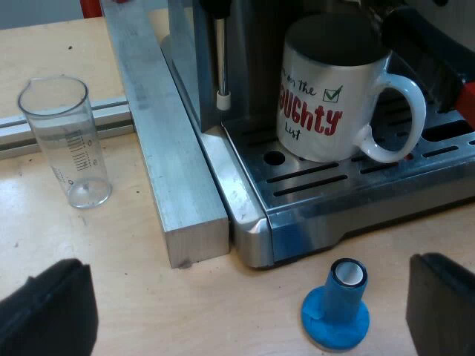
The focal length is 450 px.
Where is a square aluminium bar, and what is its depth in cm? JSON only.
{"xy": [174, 185], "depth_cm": 37.4}
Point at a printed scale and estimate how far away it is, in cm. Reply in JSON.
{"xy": [80, 154], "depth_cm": 37.2}
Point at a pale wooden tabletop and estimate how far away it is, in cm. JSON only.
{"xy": [133, 245], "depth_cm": 39.5}
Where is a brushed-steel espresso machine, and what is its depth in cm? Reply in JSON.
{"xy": [249, 222], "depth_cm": 34.6}
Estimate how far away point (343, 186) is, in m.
0.368
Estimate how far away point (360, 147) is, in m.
0.379
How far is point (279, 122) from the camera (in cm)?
39.0
